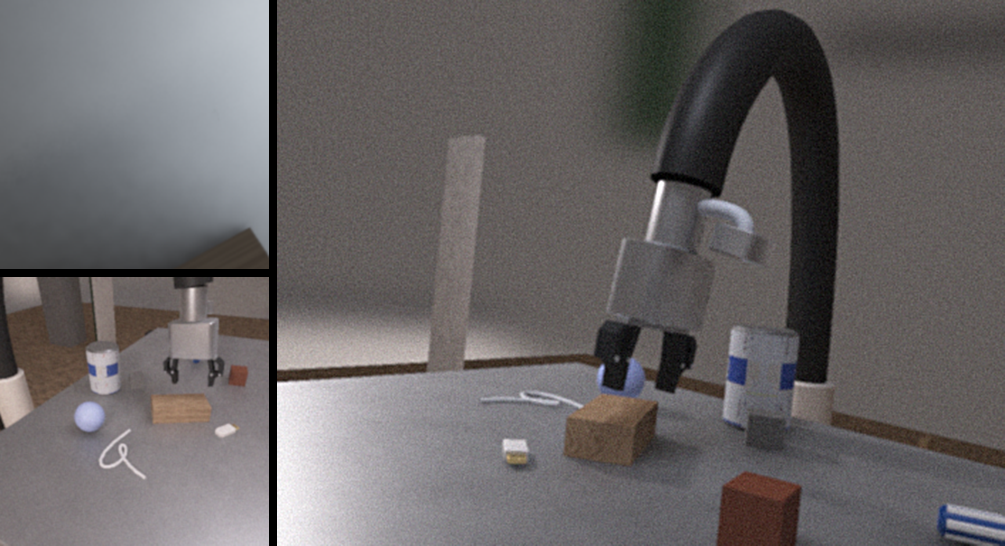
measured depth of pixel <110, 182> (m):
0.180
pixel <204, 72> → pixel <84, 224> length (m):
0.057
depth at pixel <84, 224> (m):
0.182
